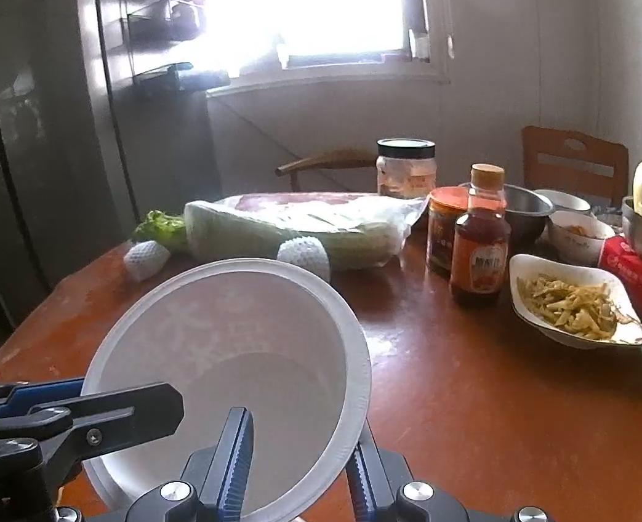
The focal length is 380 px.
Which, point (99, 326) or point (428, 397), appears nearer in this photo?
point (428, 397)

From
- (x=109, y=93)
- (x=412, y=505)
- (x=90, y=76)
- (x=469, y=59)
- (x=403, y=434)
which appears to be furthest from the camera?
(x=469, y=59)

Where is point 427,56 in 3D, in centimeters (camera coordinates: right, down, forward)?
(39.1, -76.5, 121.8)

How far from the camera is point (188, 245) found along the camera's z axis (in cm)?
51.6

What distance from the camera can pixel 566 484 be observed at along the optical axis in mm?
193

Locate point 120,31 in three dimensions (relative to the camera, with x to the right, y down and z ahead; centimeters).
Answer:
(-55.0, -68.8, 83.4)

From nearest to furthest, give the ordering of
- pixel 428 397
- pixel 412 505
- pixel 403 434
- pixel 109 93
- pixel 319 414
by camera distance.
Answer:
pixel 412 505 < pixel 319 414 < pixel 403 434 < pixel 428 397 < pixel 109 93

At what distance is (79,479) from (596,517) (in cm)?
38.9

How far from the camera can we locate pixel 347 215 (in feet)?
1.506

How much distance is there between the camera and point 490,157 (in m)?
1.298

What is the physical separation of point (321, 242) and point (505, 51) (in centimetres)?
122.0

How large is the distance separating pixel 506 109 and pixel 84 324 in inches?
56.04

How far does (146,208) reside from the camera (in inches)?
41.34

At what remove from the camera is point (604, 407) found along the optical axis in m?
0.247

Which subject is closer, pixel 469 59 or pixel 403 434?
pixel 403 434

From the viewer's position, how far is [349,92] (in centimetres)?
130.9

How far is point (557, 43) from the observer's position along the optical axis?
3.408 feet

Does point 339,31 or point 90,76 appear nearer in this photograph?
point 90,76

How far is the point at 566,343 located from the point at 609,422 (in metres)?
0.102

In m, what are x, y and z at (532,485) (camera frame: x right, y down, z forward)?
(0.152, 0.148, 0.199)

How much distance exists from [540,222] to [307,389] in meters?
0.495

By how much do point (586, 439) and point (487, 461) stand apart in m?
0.095

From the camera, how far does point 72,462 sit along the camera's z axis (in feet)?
0.233
